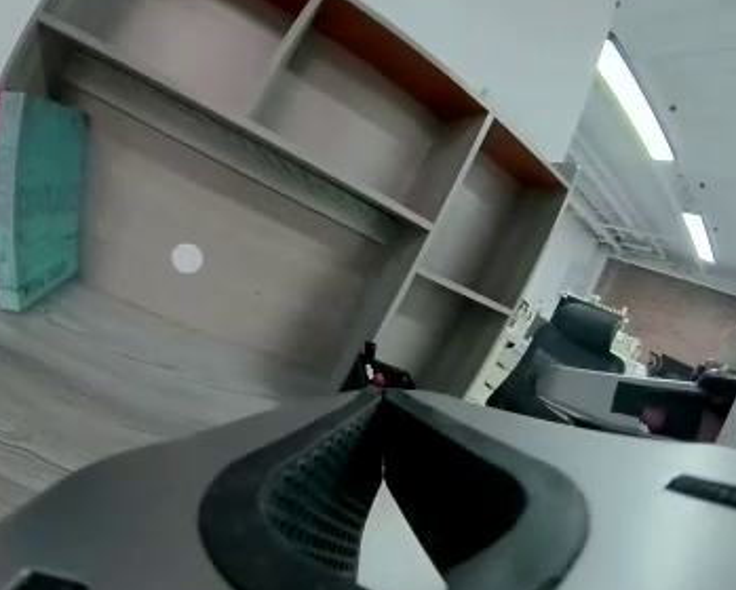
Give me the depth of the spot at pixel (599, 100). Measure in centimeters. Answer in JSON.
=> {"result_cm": 198.6}
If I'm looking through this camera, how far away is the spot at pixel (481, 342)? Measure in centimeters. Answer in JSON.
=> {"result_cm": 63.0}
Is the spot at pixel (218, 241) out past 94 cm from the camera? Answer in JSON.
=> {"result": false}
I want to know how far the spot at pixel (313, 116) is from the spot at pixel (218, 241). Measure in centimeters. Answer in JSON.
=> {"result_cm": 25.9}
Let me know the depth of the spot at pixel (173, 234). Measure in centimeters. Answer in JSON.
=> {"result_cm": 46.2}
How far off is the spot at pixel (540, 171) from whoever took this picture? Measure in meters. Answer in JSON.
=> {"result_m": 0.528}
